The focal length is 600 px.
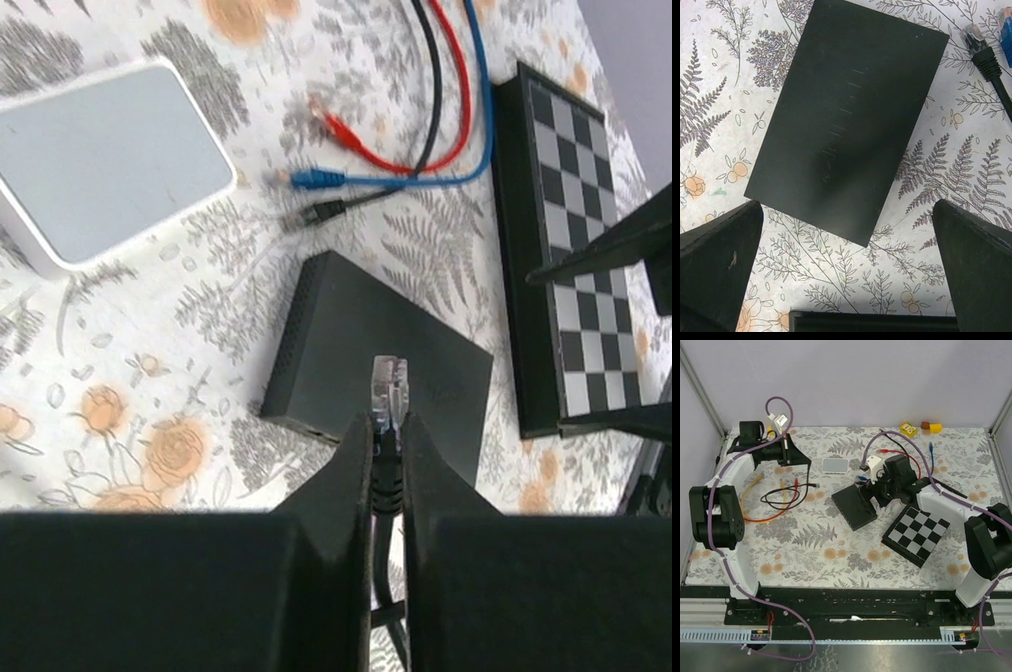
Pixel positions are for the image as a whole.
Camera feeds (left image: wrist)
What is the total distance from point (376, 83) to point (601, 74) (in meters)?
0.414

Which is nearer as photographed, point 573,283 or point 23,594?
point 23,594

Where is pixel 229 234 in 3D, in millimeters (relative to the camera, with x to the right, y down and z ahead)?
(-56, -55, 333)

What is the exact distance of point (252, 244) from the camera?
1.119ft

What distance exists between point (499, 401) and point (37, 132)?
0.352 m

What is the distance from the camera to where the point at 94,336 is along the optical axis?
0.279m

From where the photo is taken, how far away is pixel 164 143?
0.954ft

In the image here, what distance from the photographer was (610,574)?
3.0 cm

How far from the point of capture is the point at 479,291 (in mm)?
471

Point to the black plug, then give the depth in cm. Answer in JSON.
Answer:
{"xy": [388, 381], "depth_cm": 14.2}

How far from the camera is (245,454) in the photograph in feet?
1.043

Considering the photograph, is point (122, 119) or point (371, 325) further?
point (371, 325)

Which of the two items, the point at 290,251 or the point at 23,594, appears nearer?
the point at 23,594

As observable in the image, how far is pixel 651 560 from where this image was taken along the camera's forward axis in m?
0.031

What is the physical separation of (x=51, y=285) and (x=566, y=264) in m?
0.270

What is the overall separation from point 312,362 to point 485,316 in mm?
200

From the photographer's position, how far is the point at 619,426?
0.324 m

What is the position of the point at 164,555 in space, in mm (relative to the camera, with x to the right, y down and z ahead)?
(-9, 12, 34)
